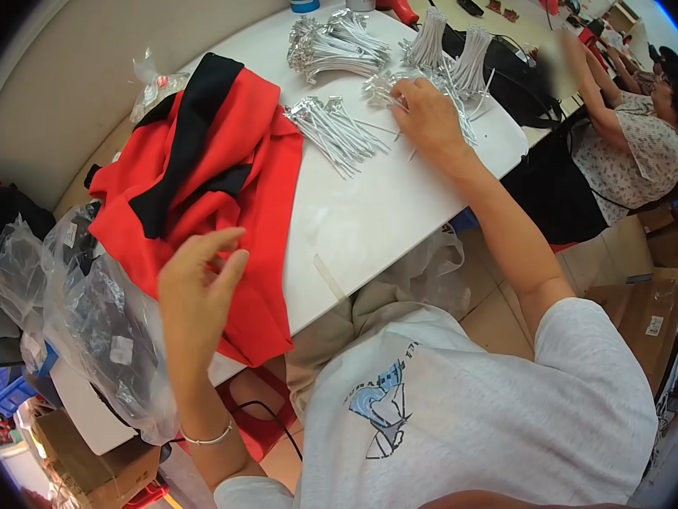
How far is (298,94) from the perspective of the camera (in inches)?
13.51

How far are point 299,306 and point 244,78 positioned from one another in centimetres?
30.1

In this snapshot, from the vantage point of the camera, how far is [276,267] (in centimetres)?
29.9

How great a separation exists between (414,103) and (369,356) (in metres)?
0.372

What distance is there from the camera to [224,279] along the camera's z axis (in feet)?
0.691

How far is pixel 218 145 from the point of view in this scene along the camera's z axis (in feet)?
0.875

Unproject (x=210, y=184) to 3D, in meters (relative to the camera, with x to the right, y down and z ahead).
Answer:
(-0.156, -0.084, 0.280)

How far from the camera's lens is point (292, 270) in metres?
0.316

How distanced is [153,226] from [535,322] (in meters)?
0.458

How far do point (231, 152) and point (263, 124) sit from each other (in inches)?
2.37

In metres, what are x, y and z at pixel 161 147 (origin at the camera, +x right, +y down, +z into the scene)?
(-0.260, -0.156, 0.293)

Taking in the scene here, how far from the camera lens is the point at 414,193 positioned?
1.047 ft

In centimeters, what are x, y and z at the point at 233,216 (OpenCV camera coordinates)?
(-13.2, -4.8, 30.6)

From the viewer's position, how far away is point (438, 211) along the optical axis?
0.315m

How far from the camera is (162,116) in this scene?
0.309 meters

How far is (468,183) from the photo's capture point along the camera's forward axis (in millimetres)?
272
